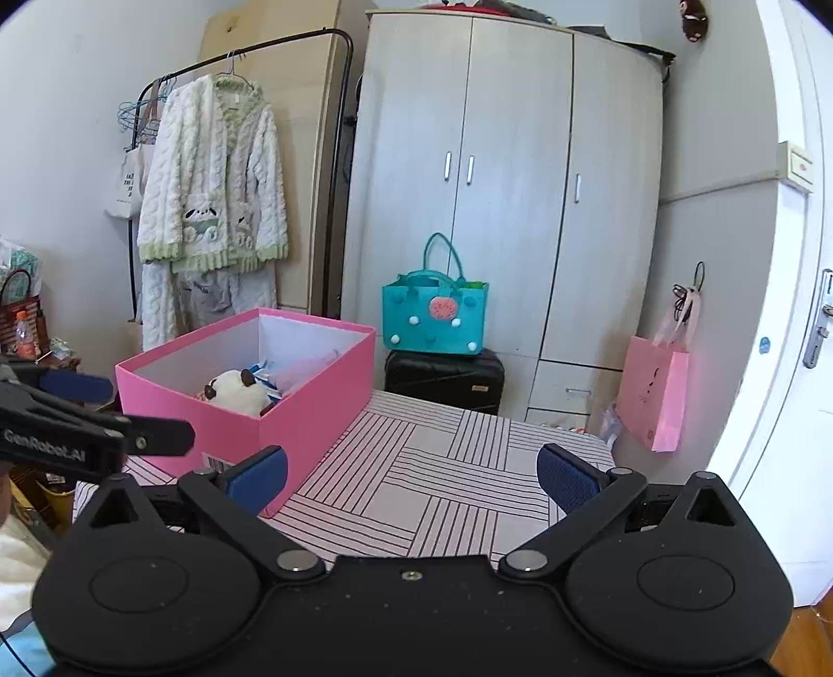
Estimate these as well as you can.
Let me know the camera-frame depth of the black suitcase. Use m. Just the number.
1.08
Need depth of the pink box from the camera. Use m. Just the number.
0.34
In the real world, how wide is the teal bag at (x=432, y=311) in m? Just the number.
0.29
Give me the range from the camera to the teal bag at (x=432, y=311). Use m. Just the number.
1.05
